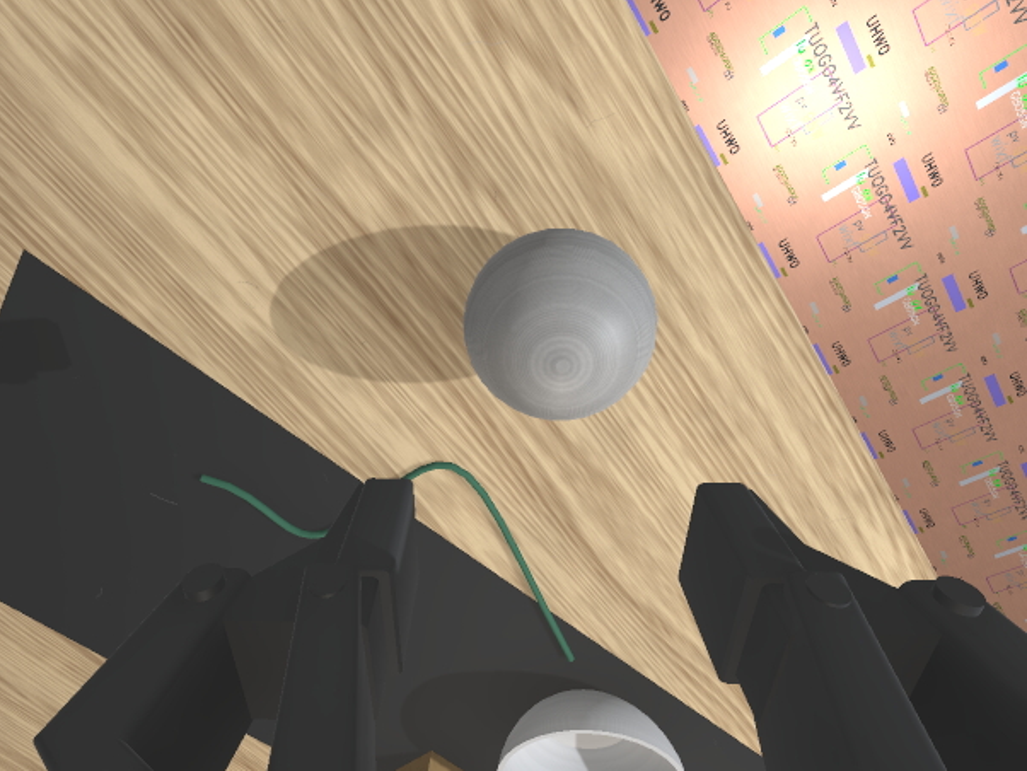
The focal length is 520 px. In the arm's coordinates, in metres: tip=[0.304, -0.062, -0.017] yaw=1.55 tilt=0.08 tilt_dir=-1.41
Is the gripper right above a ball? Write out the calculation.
Ball: pixel (560, 324)
Going straight down, the gripper lands at: (544, 353)
Error right in the picture: about 0.004 m
Error up in the picture: about 0.008 m
Picture right, in the arm's axes = (cos(yaw), sin(yaw)) = (cos(1.55), sin(1.55)) = (0.021, 1.000)
Picture up, in the arm's axes = (-sin(yaw), cos(yaw)) = (-1.000, 0.021)
Move = error right * picture right + error up * picture up = 0.004 * (0.021, 1.000) + 0.008 * (-1.000, 0.021) = (-0.008, 0.004) m
New position = tip + move = (0.304, -0.062) + (-0.008, 0.004) = (0.296, -0.058) m
Length of the move = sqrt((-0.008)^2 + 0.004^2) = 0.009 m
Lined up (within 0.02 m)? 0.009 < 0.02, so yes
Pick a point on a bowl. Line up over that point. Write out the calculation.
Bowl: pixel (587, 747)
Going straight down, the gripper lands at: (544, 353)
Error right in the picture: about 0.043 m
Error up in the picture: about -0.303 m
Picture right, in the arm's axes = (cos(yaw), sin(yaw)) = (cos(1.55), sin(1.55)) = (0.021, 1.000)
Picture up, in the arm's axes = (-sin(yaw), cos(yaw)) = (-1.000, 0.021)
Move = error right * picture right + error up * picture up = 0.043 * (0.021, 1.000) + (-0.303) * (-1.000, 0.021) = (0.304, 0.037) m
New position = tip + move = (0.304, -0.062) + (0.304, 0.037) = (0.608, -0.025) m
Length of the move = sqrt(0.304^2 + 0.037^2) = 0.306 m
Already lined up (within 0.02 m)? 0.306 >= 0.02, so no
